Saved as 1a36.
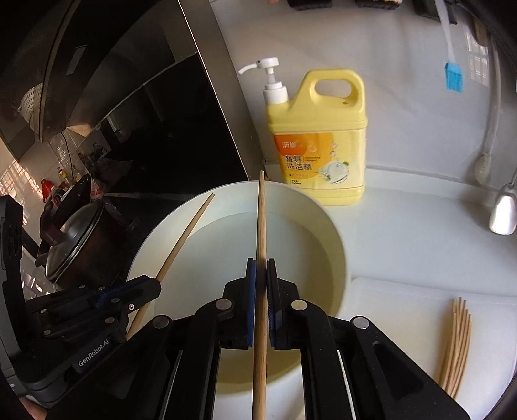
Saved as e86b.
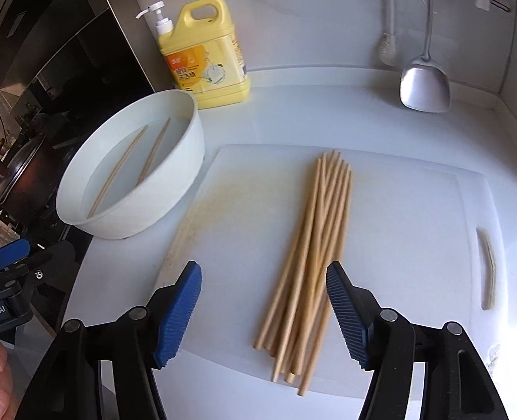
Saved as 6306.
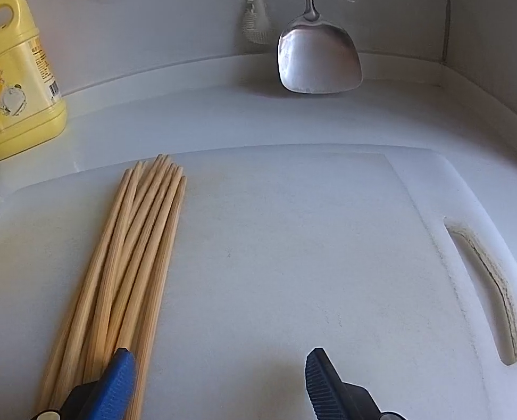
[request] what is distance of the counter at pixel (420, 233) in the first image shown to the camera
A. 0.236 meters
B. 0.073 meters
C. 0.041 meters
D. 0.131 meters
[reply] A. 0.236 meters
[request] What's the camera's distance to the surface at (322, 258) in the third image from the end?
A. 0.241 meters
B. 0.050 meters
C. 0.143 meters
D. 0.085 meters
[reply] A. 0.241 meters
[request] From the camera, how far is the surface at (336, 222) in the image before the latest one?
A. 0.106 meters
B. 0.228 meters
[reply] B. 0.228 meters
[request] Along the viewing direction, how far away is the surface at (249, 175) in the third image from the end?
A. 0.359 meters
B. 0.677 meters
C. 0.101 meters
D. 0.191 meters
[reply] A. 0.359 meters
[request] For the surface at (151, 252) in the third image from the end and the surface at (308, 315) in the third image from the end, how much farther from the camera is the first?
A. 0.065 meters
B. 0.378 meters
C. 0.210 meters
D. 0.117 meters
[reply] C. 0.210 meters
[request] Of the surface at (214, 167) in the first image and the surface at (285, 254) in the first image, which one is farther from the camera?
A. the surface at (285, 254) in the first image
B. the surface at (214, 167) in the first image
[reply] B. the surface at (214, 167) in the first image
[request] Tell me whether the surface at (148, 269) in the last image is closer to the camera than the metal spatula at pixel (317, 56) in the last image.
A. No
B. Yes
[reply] B. Yes
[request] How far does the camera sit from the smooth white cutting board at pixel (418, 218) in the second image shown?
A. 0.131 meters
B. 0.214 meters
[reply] B. 0.214 meters
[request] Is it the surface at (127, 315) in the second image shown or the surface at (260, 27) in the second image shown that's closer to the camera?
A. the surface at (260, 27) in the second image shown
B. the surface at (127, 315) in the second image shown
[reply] B. the surface at (127, 315) in the second image shown
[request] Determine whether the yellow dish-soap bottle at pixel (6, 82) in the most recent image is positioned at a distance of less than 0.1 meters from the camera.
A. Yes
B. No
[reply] B. No
